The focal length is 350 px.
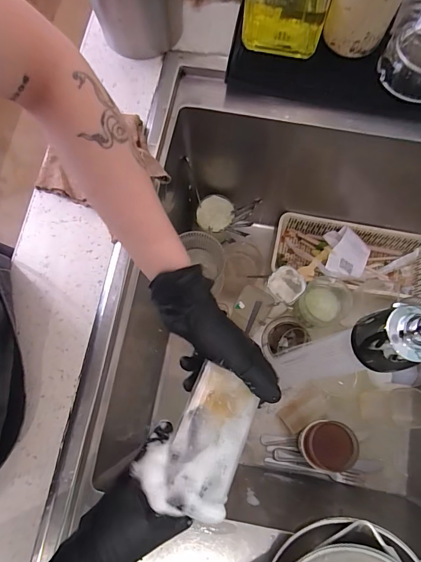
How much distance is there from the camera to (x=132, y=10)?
0.466 metres

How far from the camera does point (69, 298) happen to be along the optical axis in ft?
1.355

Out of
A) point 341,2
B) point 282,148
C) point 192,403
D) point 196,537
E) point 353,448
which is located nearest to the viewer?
point 192,403

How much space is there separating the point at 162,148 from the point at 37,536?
477 mm

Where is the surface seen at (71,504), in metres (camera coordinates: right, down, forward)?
(-0.147, 0.238, 0.346)

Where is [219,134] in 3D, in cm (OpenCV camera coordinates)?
(1.4, -22.9, 59.2)

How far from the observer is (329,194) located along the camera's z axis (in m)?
0.717

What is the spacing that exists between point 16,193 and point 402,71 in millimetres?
1351

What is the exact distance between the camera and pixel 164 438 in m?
0.293

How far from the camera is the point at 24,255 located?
431 mm

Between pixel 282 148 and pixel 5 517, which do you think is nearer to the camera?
pixel 5 517

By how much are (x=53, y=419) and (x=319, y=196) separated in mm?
603

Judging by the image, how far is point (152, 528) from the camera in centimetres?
25.0

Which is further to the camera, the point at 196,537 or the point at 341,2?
the point at 341,2

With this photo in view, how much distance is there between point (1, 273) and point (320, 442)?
0.515m

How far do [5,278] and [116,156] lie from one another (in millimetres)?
199

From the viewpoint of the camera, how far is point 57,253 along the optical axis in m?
0.431

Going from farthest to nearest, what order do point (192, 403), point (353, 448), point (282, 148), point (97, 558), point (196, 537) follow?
1. point (282, 148)
2. point (353, 448)
3. point (196, 537)
4. point (192, 403)
5. point (97, 558)

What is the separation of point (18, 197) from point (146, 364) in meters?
1.073

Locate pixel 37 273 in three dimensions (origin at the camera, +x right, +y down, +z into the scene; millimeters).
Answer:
(-208, -4, 423)

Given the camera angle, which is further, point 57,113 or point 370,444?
point 370,444

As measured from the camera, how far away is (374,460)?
61.3 cm

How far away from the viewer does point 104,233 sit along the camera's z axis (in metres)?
0.438
